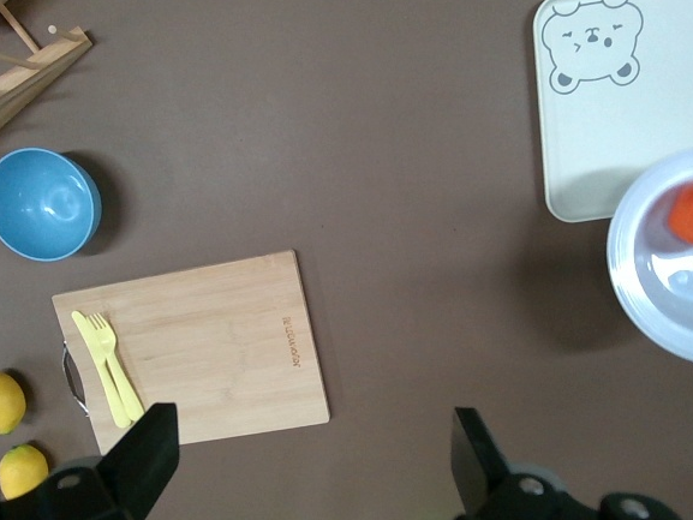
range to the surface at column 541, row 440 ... 63.7 cm
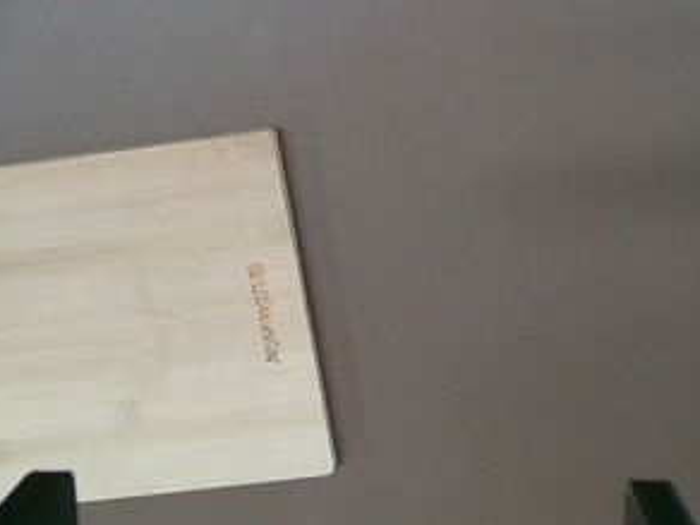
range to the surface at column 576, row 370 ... 62.2 cm
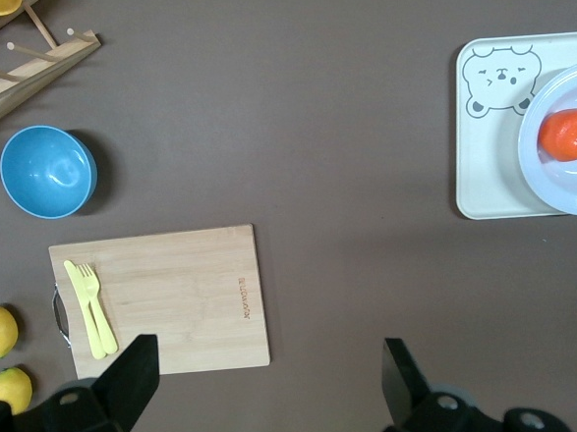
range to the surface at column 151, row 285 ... 61.5 cm
